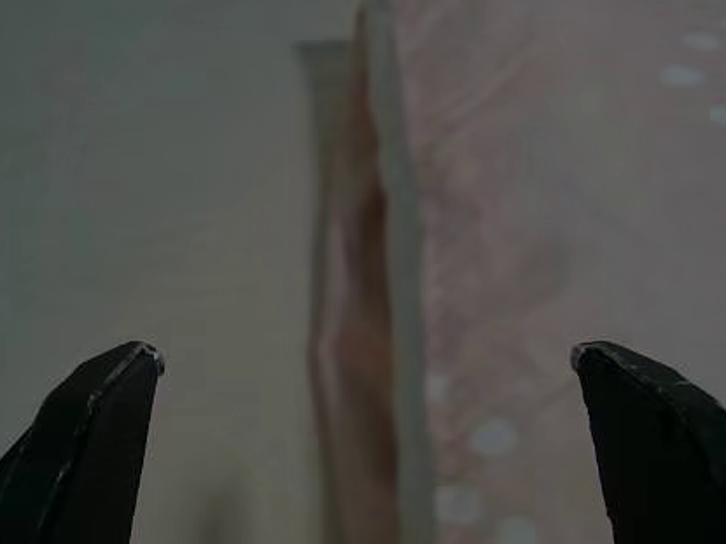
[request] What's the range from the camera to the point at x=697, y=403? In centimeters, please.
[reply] 8.8
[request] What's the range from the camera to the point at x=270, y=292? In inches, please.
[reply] 14.7
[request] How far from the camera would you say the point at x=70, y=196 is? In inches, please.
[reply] 16.2
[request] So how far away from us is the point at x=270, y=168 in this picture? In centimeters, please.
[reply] 42.6
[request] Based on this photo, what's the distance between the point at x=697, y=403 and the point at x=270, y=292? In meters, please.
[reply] 0.299
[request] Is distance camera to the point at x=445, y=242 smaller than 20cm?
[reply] No
